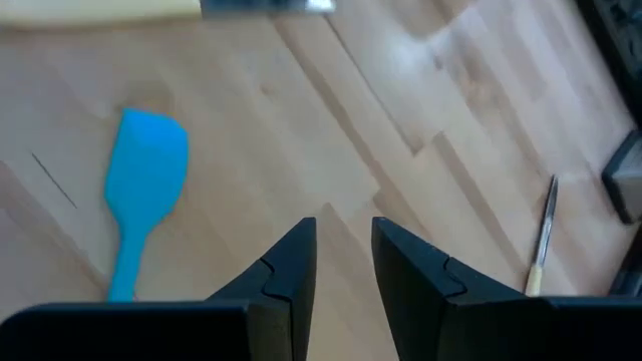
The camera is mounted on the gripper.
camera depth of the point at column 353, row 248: 0.240 metres
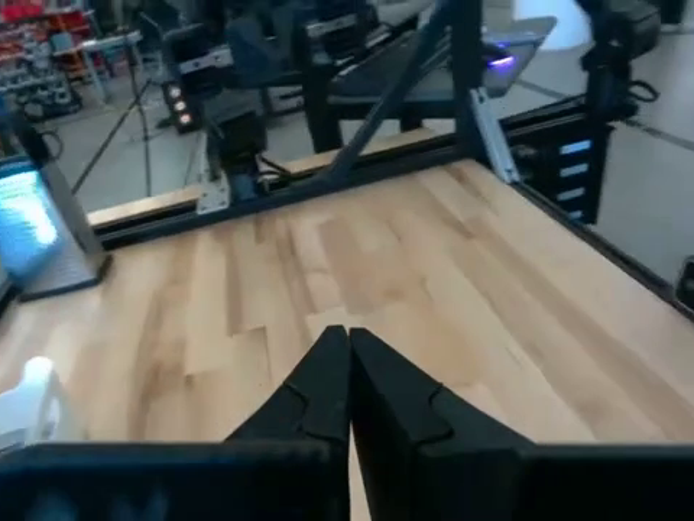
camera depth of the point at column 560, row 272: 0.498 metres
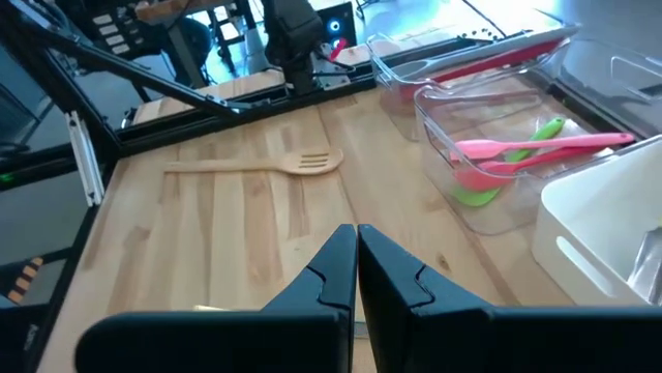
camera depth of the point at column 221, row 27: 2.782 metres
